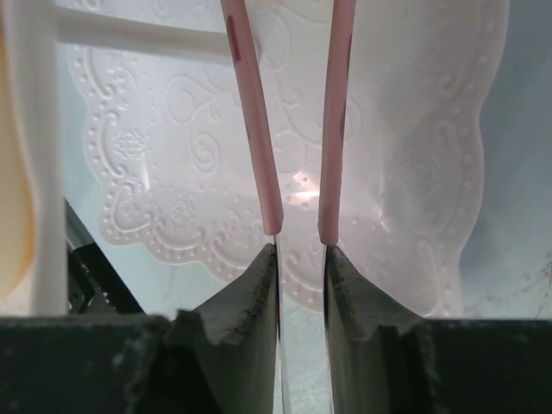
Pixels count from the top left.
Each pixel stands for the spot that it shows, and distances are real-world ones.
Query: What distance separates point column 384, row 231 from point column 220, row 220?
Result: about 10.2 cm
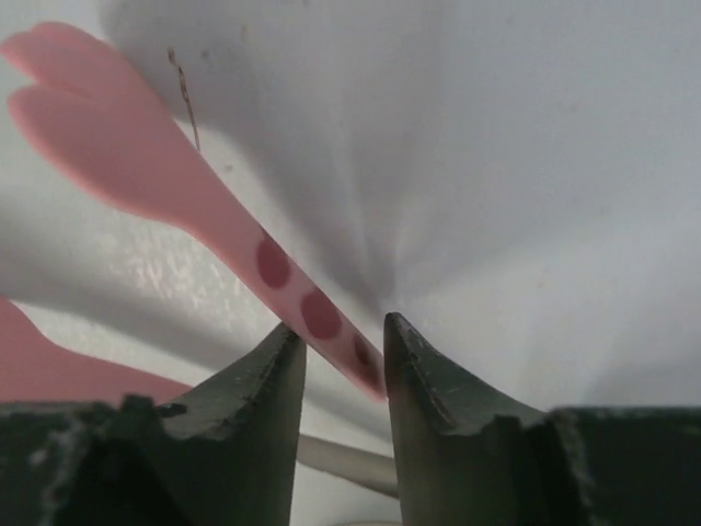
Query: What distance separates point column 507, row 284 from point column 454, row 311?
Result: about 2.0 cm
